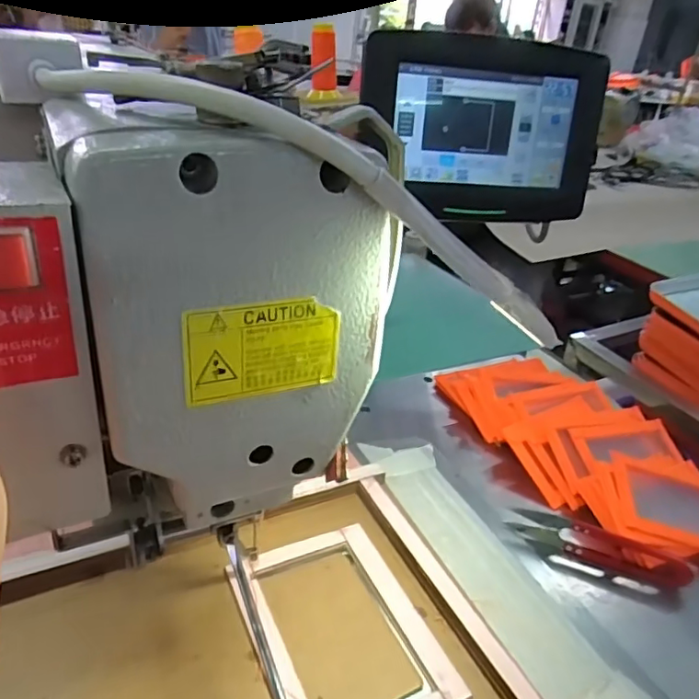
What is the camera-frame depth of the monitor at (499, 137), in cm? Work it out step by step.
Edge pixels: (360, 100), (603, 100)
Physical span across the view ≈ 20.1 cm
Span in the image = 603 - 360 = 243 px
Focal length ≈ 560 px
Distance from the camera = focal length * physical span / span in the image = 560 * 20.1 / 243 = 46.3 cm
